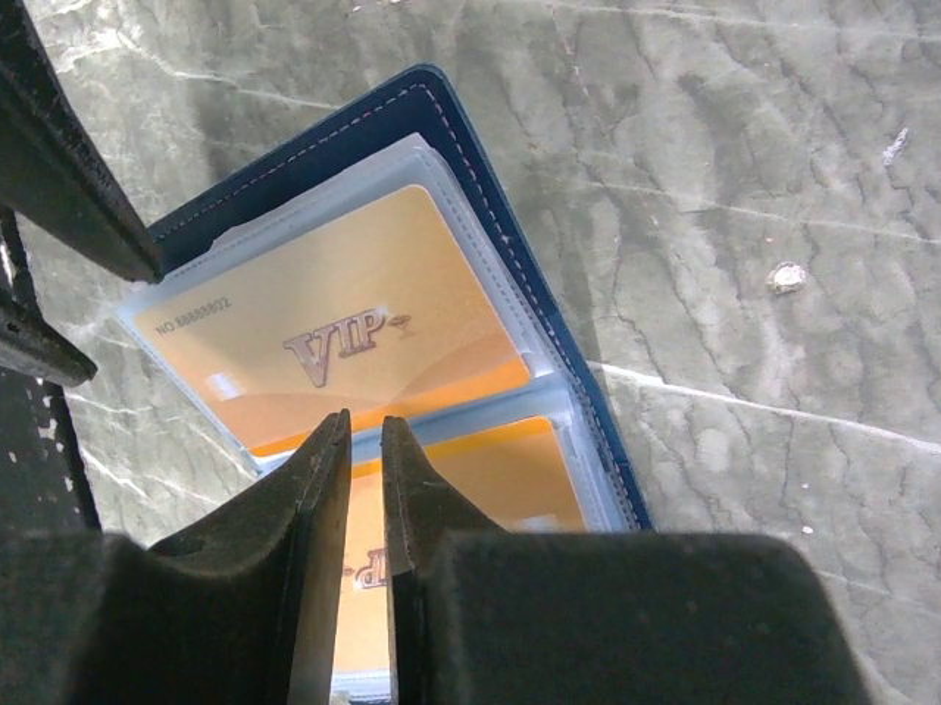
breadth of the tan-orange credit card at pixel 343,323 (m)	0.049
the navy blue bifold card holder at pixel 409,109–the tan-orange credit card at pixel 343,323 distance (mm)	48
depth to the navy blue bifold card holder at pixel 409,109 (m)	0.129
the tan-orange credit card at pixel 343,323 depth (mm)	147
